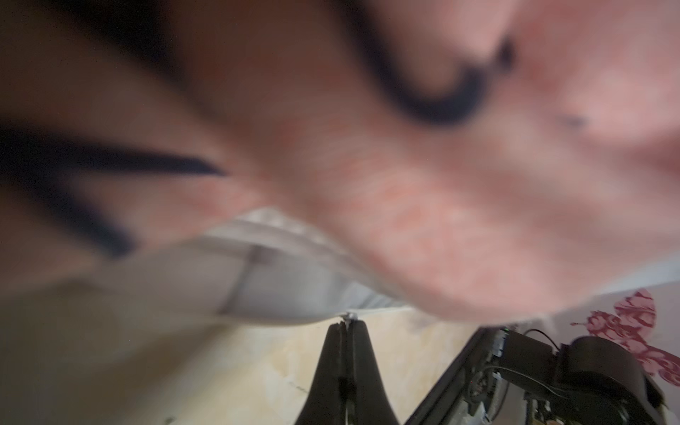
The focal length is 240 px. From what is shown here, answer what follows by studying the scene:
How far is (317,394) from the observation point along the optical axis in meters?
0.060

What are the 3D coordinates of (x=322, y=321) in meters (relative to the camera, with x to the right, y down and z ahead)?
(-0.010, 0.058, 0.129)

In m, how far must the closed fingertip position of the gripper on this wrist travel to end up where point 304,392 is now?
0.057

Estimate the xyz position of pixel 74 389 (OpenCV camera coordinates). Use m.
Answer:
(-0.078, 0.050, 0.069)

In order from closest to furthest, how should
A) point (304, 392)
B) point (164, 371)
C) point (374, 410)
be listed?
point (374, 410) < point (164, 371) < point (304, 392)

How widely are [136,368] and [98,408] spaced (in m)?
0.012

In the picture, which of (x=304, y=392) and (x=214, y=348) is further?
(x=304, y=392)

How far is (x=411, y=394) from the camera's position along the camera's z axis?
210 mm

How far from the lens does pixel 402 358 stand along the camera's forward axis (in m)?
0.196

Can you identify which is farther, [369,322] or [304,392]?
[369,322]

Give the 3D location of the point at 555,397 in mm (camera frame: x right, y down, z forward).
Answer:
(246, 204, 271)

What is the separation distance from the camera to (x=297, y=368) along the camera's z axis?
0.123m

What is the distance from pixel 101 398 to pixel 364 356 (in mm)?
83

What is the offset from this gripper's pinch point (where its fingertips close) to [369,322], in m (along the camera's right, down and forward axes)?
(0.019, 0.023, 0.067)

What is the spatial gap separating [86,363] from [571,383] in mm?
417

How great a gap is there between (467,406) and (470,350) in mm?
59

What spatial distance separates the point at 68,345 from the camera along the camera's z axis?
0.223 feet

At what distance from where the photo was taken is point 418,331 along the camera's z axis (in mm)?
213

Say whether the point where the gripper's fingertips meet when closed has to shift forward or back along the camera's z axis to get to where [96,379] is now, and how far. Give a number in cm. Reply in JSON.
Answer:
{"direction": "back", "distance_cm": 2.3}

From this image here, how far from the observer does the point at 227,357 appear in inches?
3.89

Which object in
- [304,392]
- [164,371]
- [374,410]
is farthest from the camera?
[304,392]

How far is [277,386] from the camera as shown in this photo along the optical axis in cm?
11.6

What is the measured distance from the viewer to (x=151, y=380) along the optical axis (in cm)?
8.2

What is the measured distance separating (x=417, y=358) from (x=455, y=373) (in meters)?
0.101

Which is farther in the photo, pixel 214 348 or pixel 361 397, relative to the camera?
pixel 214 348
